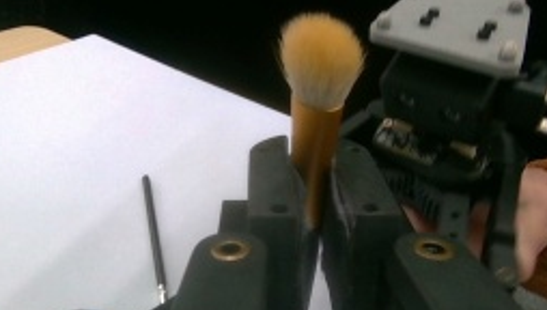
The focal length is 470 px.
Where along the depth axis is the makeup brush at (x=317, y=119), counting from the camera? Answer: 86 mm.
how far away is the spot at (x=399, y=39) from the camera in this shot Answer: 190 mm.
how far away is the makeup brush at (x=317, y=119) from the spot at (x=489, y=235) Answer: 125 mm.
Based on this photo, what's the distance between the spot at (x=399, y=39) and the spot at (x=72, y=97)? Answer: 360 mm.
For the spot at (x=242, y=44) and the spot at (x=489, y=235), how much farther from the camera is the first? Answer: 910 mm.
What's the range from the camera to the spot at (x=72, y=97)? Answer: 450 mm.
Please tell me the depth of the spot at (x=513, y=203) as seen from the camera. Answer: 186 mm.
